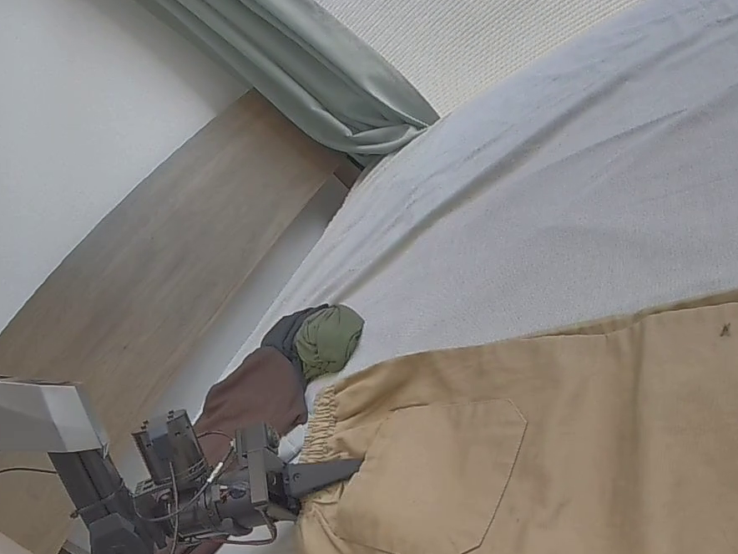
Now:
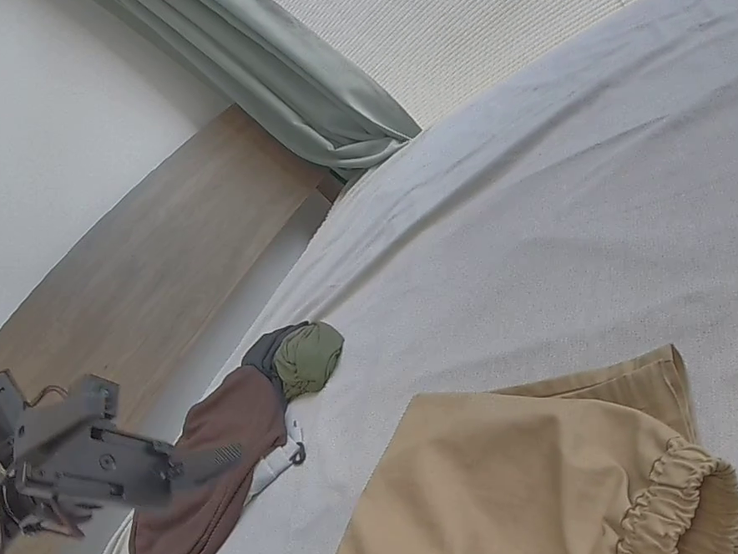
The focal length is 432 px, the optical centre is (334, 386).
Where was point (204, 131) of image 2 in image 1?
[223, 115]
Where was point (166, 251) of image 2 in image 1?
[185, 234]
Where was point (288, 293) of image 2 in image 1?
[306, 277]
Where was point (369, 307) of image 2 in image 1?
[388, 290]
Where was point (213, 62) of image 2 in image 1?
[231, 46]
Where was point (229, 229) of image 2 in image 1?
[247, 213]
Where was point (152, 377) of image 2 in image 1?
[170, 358]
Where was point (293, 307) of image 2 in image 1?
[311, 290]
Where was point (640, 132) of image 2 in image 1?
[658, 124]
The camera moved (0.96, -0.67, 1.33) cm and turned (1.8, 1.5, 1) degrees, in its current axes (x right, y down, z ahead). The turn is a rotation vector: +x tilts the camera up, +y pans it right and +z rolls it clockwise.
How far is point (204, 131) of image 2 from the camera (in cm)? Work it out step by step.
Same point in image 1: (223, 115)
Lens distortion: too large to triangulate
Depth by eye ≈ 118.0 cm
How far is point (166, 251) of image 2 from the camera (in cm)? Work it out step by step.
Same point in image 1: (185, 234)
Lens distortion: too large to triangulate
Depth by eye ≈ 107.4 cm
